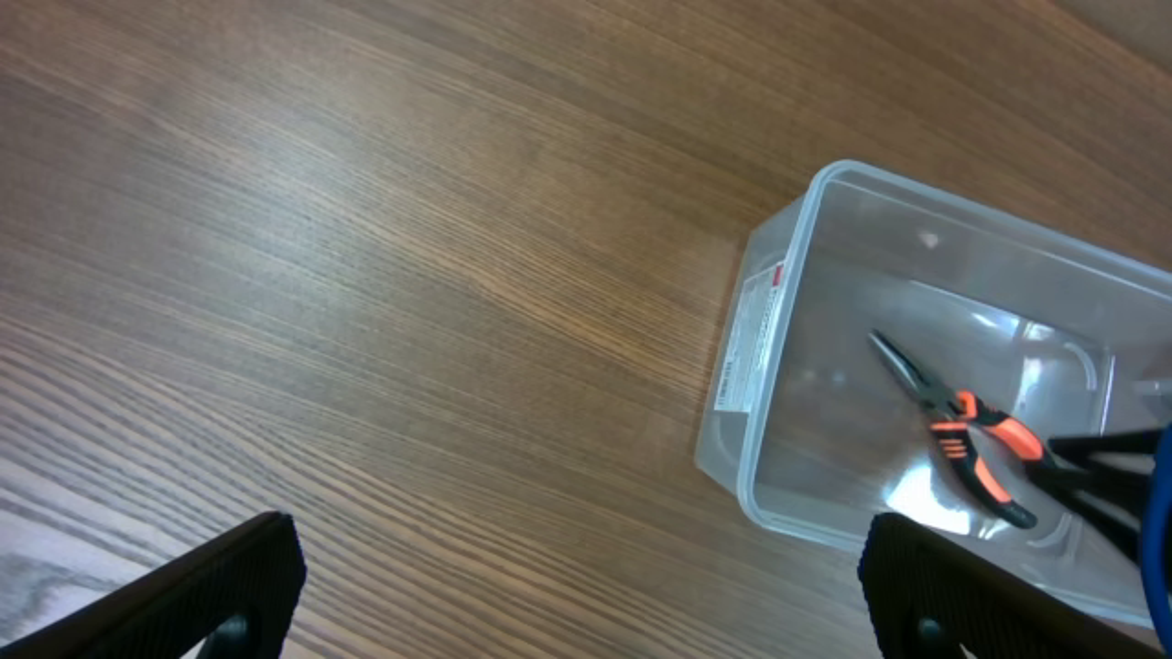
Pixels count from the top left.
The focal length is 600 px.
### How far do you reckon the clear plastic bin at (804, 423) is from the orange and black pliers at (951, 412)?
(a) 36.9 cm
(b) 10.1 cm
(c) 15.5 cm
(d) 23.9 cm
b

